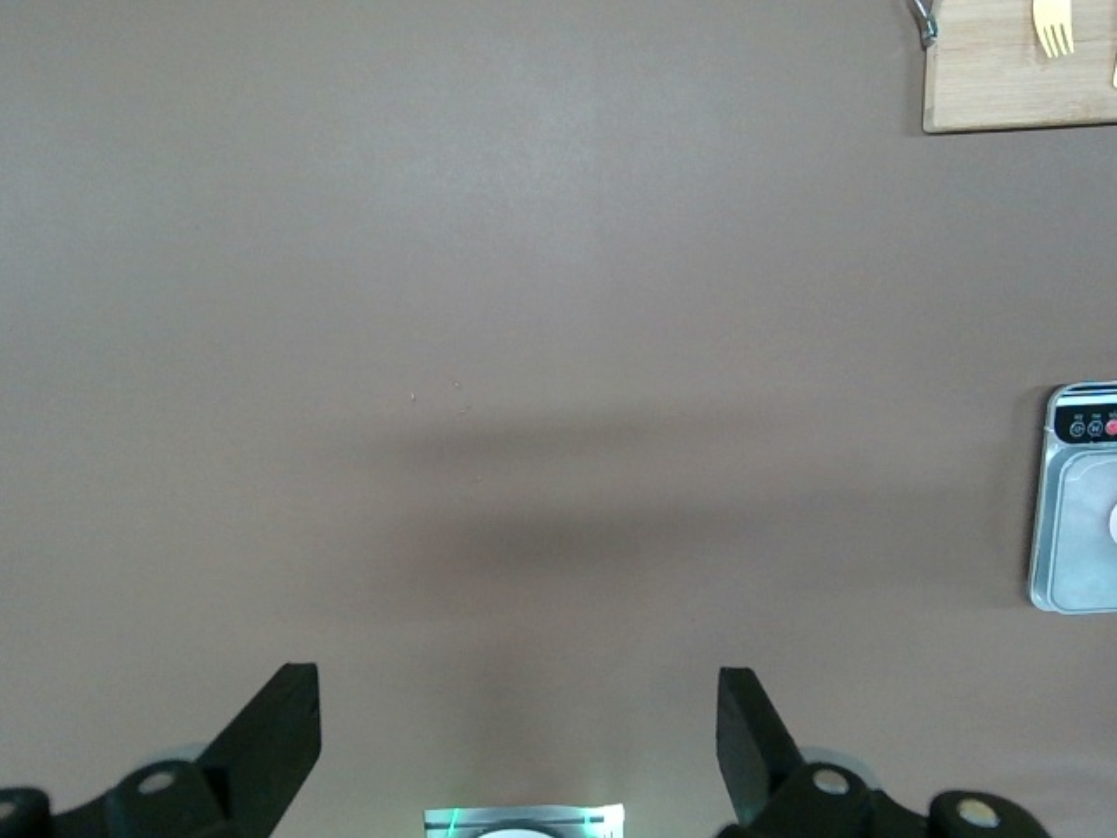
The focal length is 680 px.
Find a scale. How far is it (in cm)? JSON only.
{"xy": [1072, 580], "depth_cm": 56.4}
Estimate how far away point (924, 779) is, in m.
0.646
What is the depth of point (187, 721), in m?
0.630
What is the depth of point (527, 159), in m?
0.519
